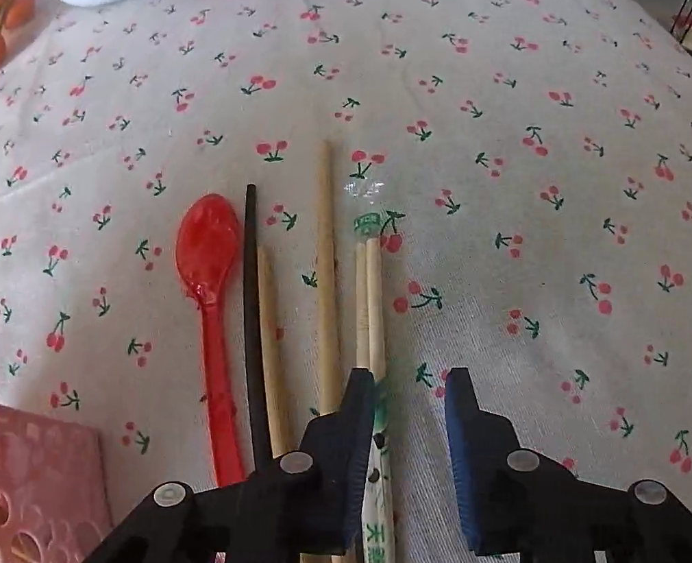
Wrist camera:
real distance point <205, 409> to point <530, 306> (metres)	0.125
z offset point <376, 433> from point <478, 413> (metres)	0.036
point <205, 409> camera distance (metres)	0.140
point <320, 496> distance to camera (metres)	0.073
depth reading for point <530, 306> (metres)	0.147
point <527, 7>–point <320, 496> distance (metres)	0.293
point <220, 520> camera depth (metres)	0.068
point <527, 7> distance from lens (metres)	0.218
